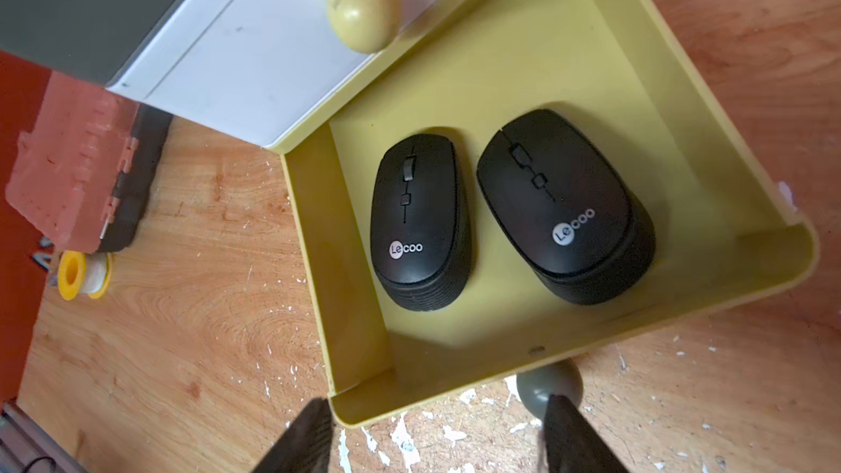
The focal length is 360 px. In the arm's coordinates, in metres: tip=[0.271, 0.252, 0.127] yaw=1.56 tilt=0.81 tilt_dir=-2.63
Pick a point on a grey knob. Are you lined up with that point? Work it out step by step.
Grey knob: at (546, 383)
Spot straight below the gripper: (508, 379)
Offset right in the picture ≈ 0.010 m
Offset up in the picture ≈ -0.004 m
Picture right, in the arm's axes = (cos(yaw), sin(yaw)) = (cos(1.56), sin(1.56)) = (0.011, 1.000)
Picture up, in the arm's axes = (-sin(yaw), cos(yaw)) = (-1.000, 0.011)
Move = offset right × picture right + offset up × picture up = 0.010 × (0.011, 1.000) + (-0.004) × (-1.000, 0.011) = (0.004, 0.010) m
New position = tip + move = (0.271, 0.252) + (0.004, 0.010) = (0.275, 0.262) m
Length of the move = √(0.004² + 0.010²) = 0.011 m
Lined up (within 0.02 m)? 0.011 < 0.02, so yes
